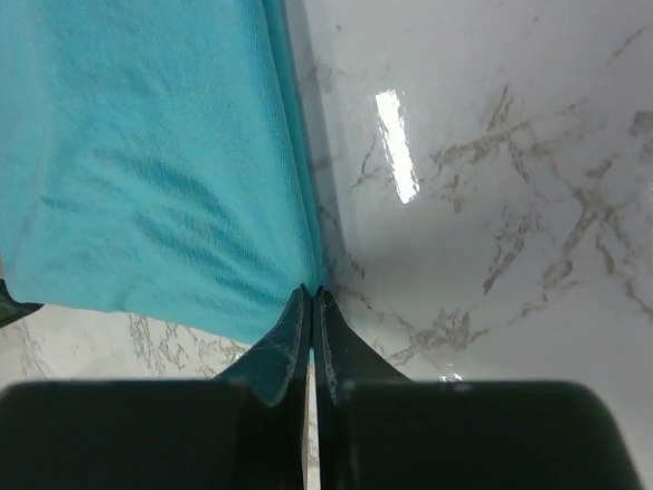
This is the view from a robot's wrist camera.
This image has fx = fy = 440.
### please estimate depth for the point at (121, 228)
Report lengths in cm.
17.8 centimeters

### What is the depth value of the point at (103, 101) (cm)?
15.4 centimeters

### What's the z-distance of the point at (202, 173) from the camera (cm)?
14.7 centimeters

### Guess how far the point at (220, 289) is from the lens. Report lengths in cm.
16.5 centimeters

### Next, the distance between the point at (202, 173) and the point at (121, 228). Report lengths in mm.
55 millimeters

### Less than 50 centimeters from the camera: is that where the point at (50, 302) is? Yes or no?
yes

